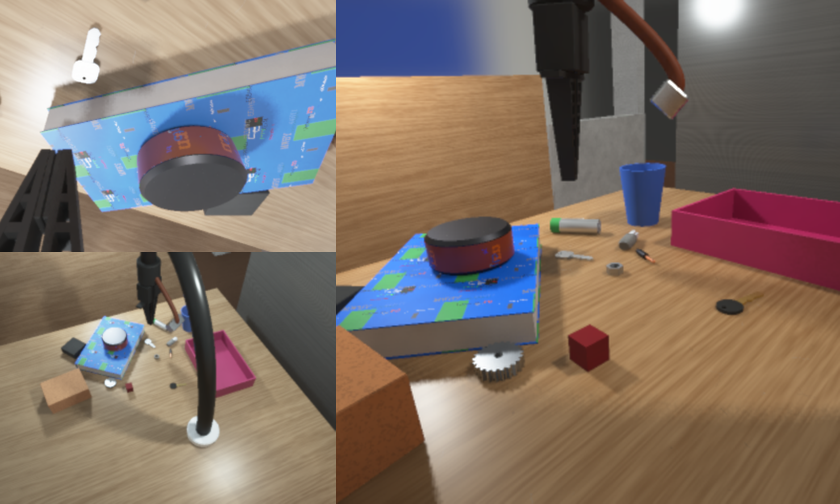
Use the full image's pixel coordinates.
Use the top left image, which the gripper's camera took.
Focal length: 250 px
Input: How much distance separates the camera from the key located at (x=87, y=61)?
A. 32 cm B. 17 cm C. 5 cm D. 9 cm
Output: B. 17 cm
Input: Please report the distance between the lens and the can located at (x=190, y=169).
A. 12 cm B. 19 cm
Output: B. 19 cm
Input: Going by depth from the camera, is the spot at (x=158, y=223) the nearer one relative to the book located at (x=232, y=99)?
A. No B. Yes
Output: A. No
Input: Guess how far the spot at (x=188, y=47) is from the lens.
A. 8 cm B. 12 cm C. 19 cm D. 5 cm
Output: C. 19 cm
